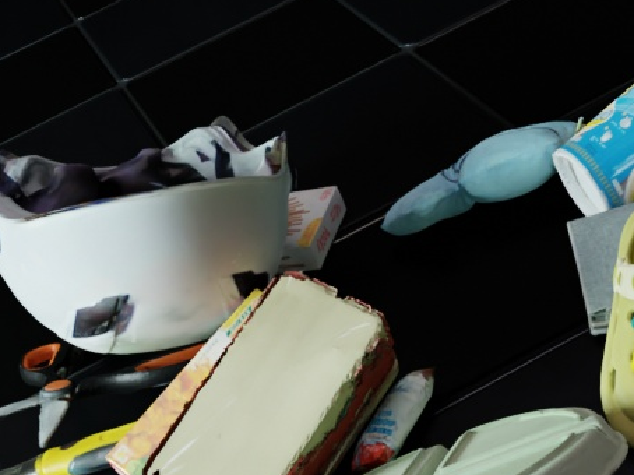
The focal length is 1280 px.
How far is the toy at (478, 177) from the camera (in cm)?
97.5
